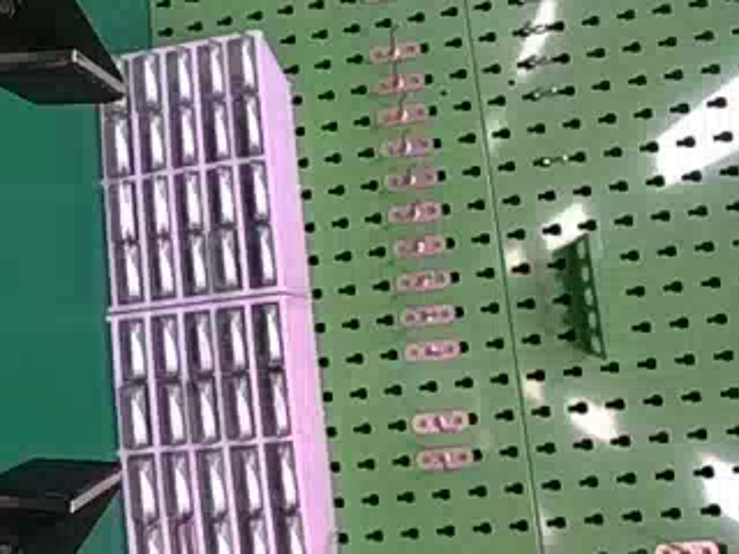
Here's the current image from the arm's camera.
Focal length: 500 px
I'd like the distance from the camera to the spot at x=650, y=372.
679 mm
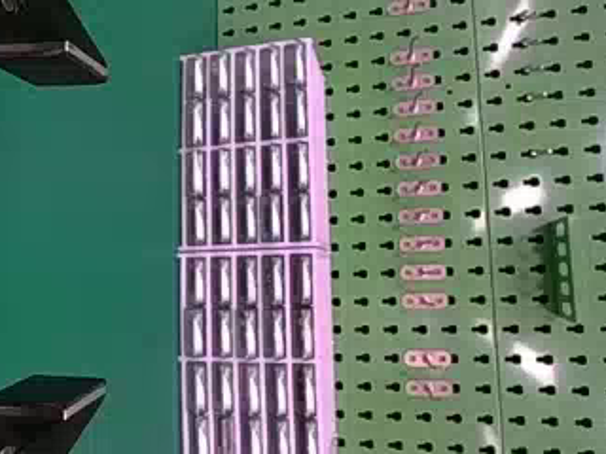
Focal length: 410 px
I'd like the distance from the camera to the spot at x=322, y=87.
760 mm
